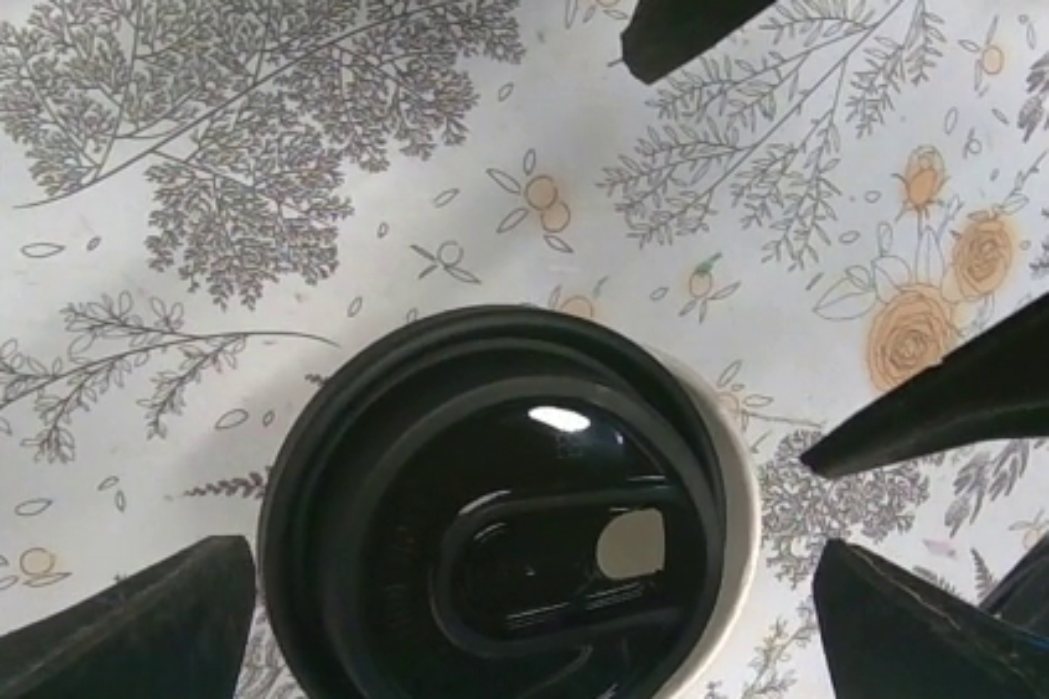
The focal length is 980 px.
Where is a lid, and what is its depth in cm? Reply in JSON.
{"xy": [494, 511], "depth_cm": 16.1}
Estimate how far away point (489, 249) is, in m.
0.269
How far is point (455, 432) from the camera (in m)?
0.158
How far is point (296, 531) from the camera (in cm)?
16.1
